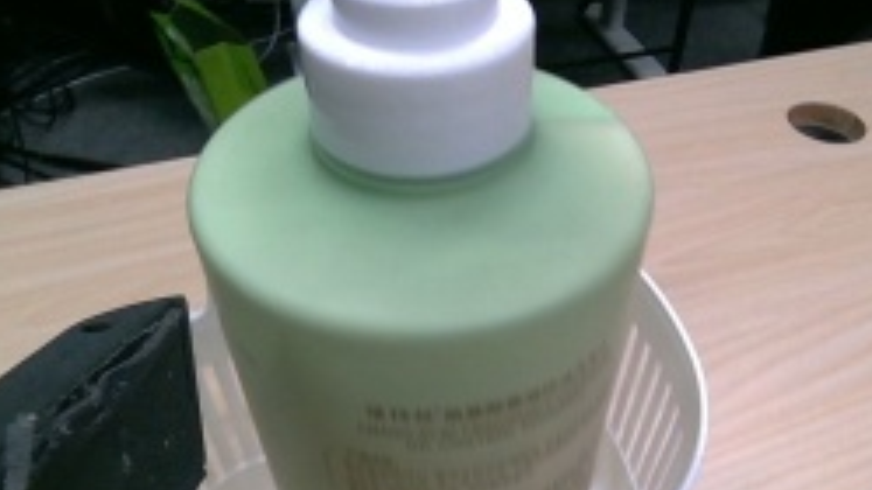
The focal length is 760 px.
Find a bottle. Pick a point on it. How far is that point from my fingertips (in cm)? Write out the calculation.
Where the fingertips would meet: pixel (565, 334), depth ≈ 11.4 cm
Bottle: pixel (421, 201), depth ≈ 11.8 cm
Forward = object depth - fingertip depth = 11.8 - 11.4 = 0.4 cm
Right of the fingertips ≈ -2.2 cm
Down from the fingertips ≈ -2.0 cm
Total distance = √(forward² + right² + down²) = √(0.4² + (-2.2)² + (-2.0)²) = 3.0 cm
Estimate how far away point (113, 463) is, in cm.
7.3
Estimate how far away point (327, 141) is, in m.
0.118
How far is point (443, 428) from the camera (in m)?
0.118
